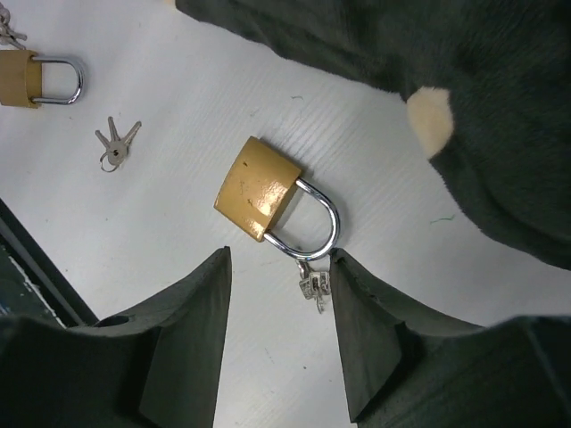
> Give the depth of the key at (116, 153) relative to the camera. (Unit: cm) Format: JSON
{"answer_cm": 33.2}
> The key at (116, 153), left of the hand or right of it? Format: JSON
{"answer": "left"}
